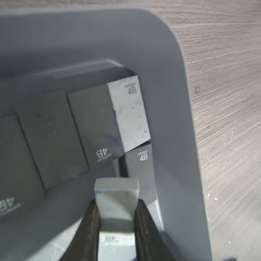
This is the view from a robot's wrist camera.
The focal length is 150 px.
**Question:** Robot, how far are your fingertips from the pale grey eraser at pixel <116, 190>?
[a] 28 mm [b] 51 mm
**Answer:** a

